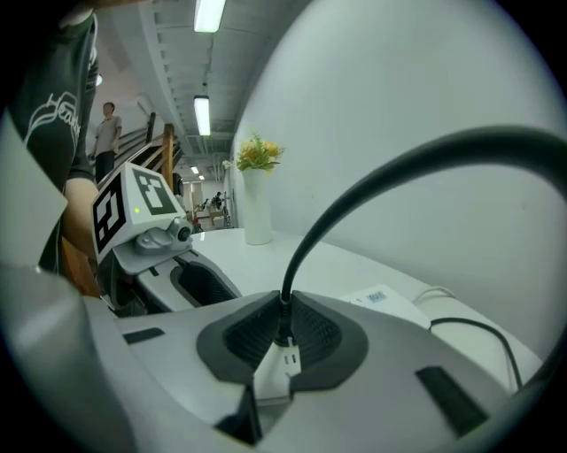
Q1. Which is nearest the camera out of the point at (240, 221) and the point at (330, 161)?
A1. the point at (330, 161)

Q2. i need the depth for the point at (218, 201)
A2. roughly 136 inches

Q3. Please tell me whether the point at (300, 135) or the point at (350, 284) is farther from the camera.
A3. the point at (300, 135)

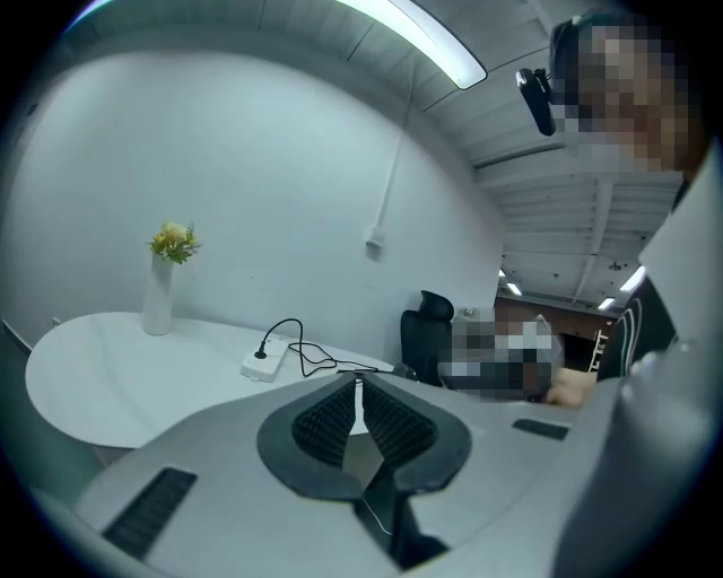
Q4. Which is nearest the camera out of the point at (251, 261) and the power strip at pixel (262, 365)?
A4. the power strip at pixel (262, 365)

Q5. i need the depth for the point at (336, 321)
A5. roughly 34 inches

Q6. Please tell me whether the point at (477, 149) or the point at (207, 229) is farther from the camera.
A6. the point at (477, 149)

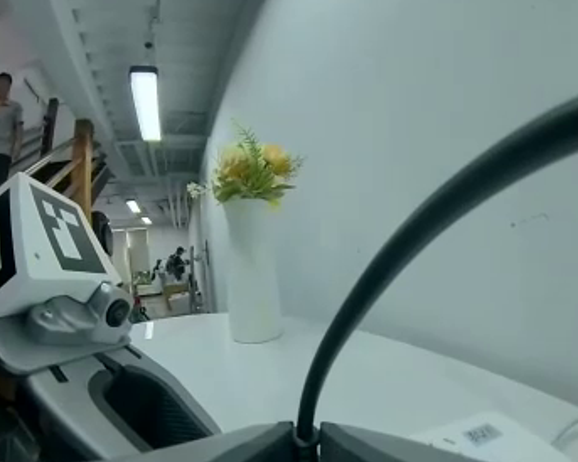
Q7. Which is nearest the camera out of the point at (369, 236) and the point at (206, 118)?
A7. the point at (369, 236)

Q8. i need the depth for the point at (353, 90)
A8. roughly 22 inches

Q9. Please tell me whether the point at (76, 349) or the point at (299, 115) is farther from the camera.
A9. the point at (299, 115)

